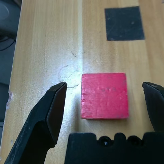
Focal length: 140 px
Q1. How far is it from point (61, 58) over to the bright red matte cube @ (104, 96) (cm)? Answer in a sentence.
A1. It comes to 8.9 cm.

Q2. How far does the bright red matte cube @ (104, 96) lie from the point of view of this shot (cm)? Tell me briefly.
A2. About 11.3 cm.

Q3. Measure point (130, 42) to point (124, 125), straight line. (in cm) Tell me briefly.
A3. 10.4 cm or so.

